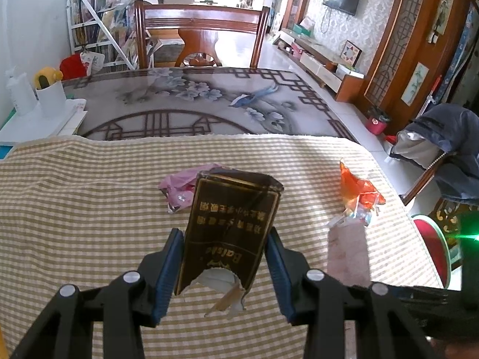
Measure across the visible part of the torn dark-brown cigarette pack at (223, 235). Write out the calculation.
Real size ≈ 4.0 cm
Endpoints: (186, 226), (264, 245)
Size in the image = √((264 − 186)² + (245 − 226)²) = 80 px
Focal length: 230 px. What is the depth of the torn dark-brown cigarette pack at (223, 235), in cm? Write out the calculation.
Depth = focal length × real size ÷ size in the image = 230 × 4.0 ÷ 80 = 11.5 cm
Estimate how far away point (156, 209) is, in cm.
29.1
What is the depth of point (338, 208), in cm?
33.1
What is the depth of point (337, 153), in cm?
42.7
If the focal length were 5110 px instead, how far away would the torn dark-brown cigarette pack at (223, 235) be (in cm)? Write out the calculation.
Depth = focal length × real size ÷ size in the image = 5110 × 4.0 ÷ 80 = 255.5 cm
